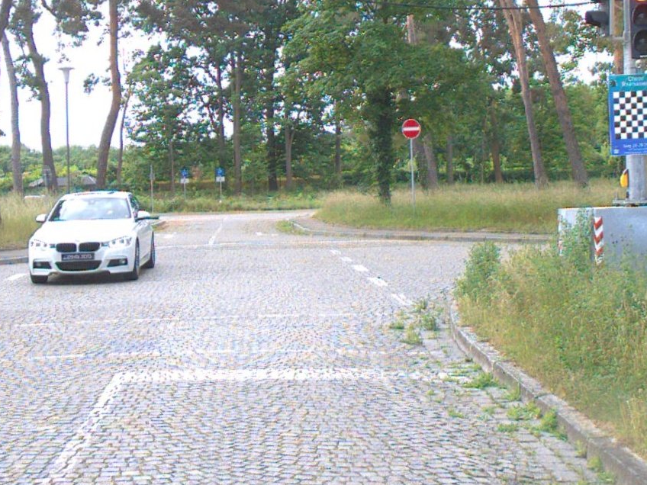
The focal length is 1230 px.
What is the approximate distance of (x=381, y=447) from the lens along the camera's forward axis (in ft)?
24.4

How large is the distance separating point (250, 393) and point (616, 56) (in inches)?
1192

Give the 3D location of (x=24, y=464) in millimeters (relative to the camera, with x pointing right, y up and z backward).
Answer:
(-1723, -1222, -7114)

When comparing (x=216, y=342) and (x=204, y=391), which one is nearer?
(x=204, y=391)

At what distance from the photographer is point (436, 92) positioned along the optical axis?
1699 inches

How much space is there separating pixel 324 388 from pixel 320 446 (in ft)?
6.98

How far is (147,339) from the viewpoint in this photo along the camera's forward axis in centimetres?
1256

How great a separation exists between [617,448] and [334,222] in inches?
1582

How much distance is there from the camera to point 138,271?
68.5 ft

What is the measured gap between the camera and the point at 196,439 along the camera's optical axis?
7.59 m

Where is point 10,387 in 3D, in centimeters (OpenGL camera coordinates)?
(-251, -110, -984)

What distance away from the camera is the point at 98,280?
21.3 m

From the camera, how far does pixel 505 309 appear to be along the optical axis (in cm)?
1193

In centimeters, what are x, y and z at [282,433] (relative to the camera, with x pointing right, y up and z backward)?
(-26, -114, -776)

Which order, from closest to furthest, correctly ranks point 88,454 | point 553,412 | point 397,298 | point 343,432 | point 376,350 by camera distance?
point 88,454
point 343,432
point 553,412
point 376,350
point 397,298

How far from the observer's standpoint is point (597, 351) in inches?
356

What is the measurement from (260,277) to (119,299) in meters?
4.12

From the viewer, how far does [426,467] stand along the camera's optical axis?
6922 mm

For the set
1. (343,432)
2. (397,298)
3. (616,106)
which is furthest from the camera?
(616,106)

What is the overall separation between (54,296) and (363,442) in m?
12.0

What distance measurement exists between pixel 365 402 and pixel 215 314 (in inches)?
241

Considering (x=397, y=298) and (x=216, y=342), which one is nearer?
(x=216, y=342)

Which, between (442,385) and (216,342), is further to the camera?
(216,342)
